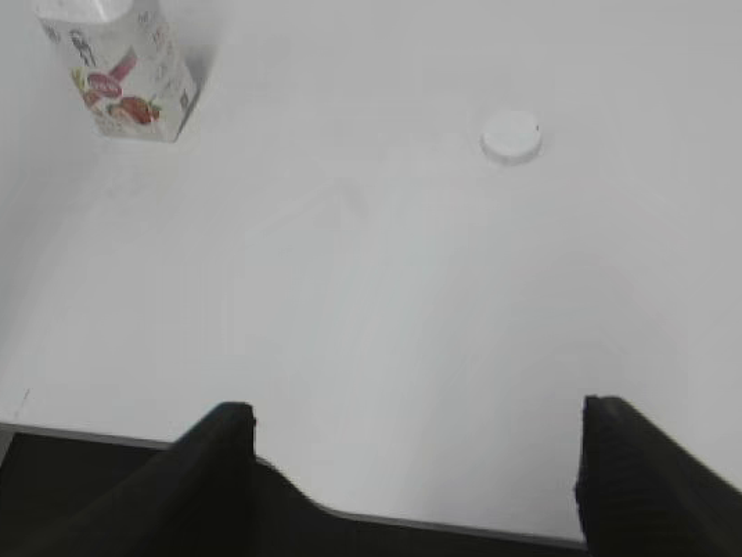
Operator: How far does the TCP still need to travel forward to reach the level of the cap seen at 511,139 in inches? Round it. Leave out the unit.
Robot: 14
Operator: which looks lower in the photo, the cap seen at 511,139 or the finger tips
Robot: the finger tips
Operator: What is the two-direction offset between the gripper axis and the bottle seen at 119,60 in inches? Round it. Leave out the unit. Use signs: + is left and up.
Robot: +7, +2
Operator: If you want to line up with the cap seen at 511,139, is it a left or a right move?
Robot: right
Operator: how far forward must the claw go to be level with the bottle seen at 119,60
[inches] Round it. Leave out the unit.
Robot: 13
